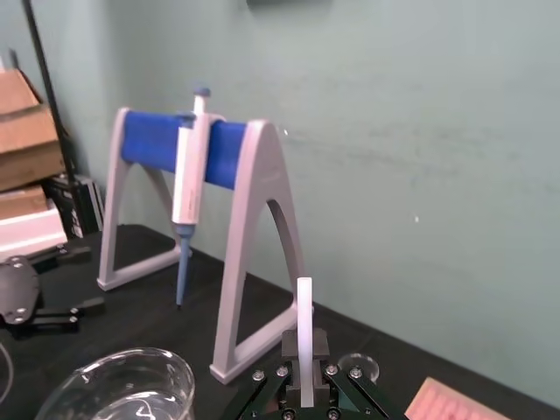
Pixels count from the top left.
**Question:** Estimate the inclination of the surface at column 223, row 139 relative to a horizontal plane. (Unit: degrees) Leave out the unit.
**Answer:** 77

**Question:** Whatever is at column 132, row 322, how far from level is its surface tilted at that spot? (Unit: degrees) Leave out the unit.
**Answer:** 0

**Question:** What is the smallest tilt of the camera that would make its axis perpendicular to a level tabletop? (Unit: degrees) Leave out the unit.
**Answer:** 69

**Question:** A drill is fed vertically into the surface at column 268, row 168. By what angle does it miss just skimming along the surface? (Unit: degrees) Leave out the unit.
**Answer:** 1

